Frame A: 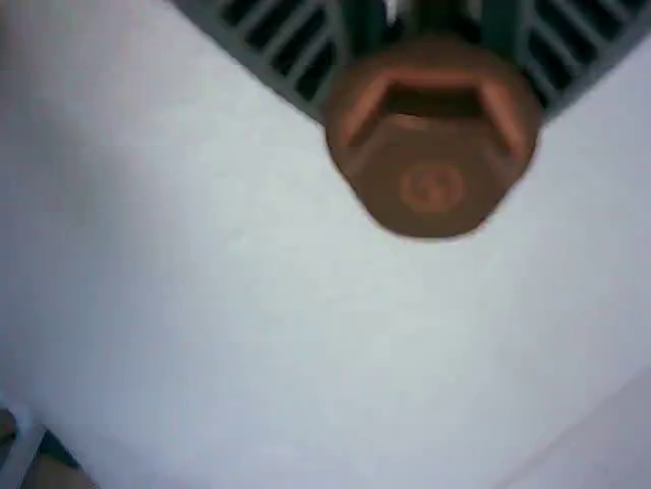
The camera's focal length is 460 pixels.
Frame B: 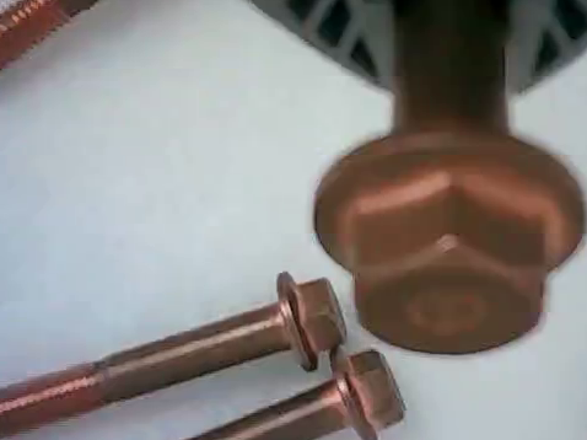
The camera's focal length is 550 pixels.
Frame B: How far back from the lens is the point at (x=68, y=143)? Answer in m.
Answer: ~0.286 m
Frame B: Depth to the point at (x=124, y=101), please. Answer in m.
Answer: ~0.280 m
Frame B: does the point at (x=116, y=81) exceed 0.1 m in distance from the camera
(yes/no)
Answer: yes
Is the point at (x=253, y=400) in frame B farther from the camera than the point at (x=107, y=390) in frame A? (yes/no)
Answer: no
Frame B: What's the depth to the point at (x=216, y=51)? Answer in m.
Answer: ~0.271 m
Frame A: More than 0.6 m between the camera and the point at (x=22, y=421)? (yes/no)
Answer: no
